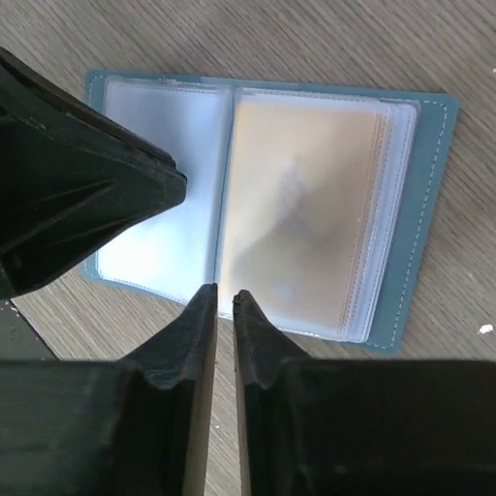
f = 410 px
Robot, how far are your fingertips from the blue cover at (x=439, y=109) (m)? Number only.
0.104

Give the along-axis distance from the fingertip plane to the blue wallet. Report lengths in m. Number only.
0.032

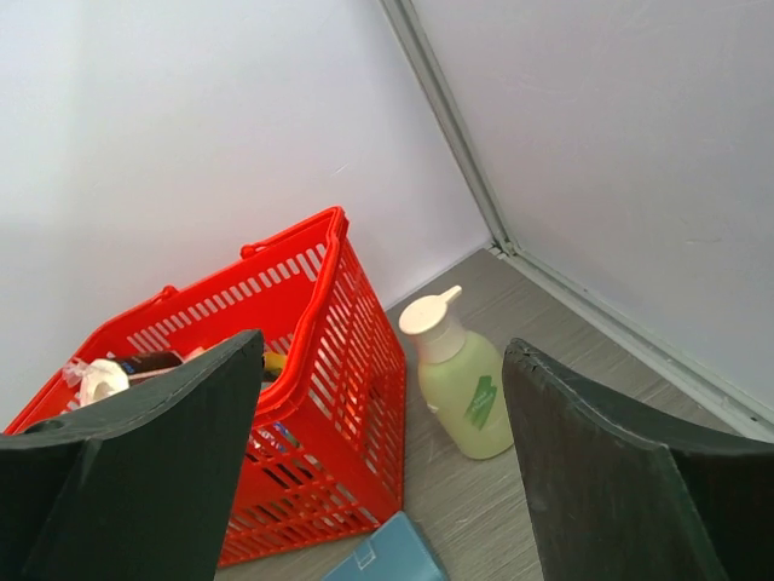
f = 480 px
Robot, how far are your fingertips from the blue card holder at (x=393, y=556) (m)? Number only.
0.357

